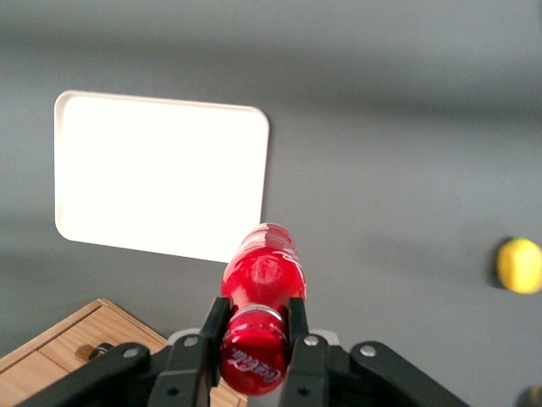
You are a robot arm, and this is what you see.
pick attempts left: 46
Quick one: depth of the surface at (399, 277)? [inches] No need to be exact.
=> 21 inches
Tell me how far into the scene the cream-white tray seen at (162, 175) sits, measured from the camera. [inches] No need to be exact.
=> 22 inches
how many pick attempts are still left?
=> 46 pick attempts
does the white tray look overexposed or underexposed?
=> overexposed, it's blown out
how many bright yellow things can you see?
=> there's just one bright yellow thing.
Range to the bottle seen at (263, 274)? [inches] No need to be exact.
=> 7 inches
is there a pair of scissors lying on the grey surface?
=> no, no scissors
